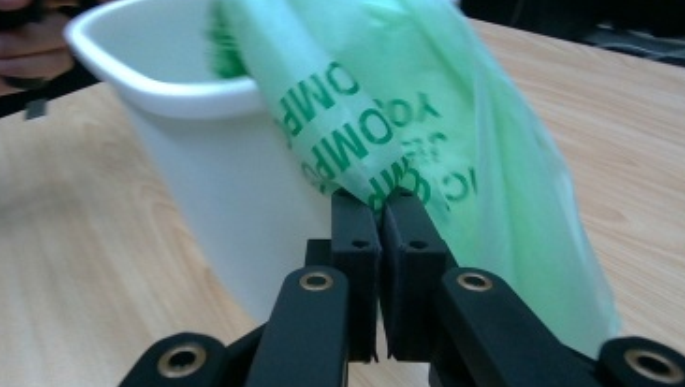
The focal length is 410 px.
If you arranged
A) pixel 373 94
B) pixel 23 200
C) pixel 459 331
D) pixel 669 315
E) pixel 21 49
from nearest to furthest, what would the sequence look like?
pixel 459 331 < pixel 373 94 < pixel 669 315 < pixel 21 49 < pixel 23 200

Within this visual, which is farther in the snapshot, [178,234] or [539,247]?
[178,234]

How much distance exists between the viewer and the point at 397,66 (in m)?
0.111

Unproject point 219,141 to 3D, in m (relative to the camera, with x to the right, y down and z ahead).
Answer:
(-0.041, -0.017, 0.135)

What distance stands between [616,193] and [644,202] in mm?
17

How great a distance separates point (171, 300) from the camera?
0.245 meters

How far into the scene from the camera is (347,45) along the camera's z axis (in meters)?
0.103

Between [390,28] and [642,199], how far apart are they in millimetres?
262

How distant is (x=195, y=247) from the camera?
27.7 centimetres

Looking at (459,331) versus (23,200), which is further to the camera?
(23,200)

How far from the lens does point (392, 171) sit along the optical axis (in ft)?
0.351

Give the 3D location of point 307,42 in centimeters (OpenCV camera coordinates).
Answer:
(-0.9, -3.7, 10.1)

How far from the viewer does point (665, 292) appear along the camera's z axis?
0.226 meters

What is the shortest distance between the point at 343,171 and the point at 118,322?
0.205 metres

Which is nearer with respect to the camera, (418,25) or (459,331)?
(459,331)

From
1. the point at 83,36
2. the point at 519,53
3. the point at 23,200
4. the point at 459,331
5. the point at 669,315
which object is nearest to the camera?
the point at 459,331

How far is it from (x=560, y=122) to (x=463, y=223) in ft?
0.979

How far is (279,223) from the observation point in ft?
0.528

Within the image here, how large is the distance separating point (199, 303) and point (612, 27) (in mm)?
2284

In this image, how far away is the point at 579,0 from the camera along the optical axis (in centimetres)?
162.9

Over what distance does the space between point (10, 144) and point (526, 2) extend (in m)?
1.479

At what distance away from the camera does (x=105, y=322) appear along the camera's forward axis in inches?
9.28

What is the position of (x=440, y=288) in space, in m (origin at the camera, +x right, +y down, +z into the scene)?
(0.018, 0.017, 0.074)
